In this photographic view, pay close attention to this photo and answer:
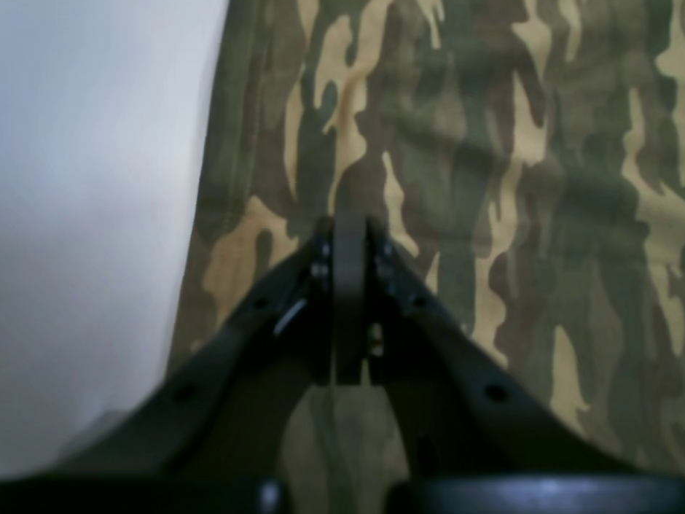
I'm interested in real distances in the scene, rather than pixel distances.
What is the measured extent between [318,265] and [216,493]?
0.064 meters

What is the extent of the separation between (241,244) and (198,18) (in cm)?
8.8

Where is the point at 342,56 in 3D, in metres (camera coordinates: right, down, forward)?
(0.000, -0.077, 0.153)

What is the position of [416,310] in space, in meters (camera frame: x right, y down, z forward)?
(0.016, 0.011, 0.083)

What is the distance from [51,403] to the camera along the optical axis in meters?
0.129

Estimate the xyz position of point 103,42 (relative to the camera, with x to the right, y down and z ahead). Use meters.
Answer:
(-0.089, -0.079, 0.147)

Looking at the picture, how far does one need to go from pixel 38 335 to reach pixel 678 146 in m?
0.247

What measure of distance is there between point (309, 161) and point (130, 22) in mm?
85

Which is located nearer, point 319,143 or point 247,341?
point 247,341

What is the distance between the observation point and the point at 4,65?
0.475 ft

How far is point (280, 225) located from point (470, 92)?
9.1cm

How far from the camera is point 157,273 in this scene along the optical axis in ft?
0.451

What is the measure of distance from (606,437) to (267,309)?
13.3 centimetres

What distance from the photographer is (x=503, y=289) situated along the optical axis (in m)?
0.144

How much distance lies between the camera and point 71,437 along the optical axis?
12.7 cm

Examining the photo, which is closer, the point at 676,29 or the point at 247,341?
the point at 247,341

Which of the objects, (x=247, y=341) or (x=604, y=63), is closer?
(x=247, y=341)

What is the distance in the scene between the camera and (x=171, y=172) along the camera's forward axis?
142mm

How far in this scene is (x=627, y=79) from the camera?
0.524 ft

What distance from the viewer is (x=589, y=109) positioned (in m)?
0.158

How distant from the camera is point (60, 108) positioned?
0.144 metres
